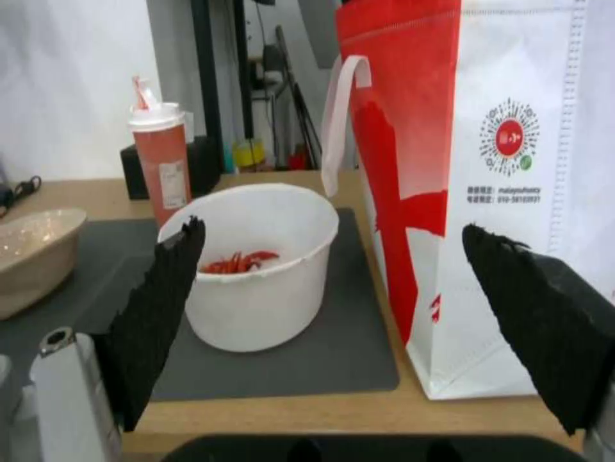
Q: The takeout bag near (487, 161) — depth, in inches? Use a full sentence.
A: The distance from the camera to the takeout bag near (487, 161) is 10.0 in.
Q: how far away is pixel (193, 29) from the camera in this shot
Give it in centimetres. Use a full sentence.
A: Pixel (193, 29) has a depth from the camera of 102.5 cm.
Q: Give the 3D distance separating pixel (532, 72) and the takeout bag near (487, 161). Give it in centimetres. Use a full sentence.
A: Measured in 3D, the distance from pixel (532, 72) to the takeout bag near (487, 161) is 5.9 cm.
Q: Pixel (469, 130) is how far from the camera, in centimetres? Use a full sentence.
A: In camera coordinates, pixel (469, 130) has a depth of 25.1 cm.
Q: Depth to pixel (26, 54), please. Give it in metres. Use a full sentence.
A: From the lens, pixel (26, 54) is about 0.844 m away.
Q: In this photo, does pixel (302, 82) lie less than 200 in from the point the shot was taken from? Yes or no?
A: Yes
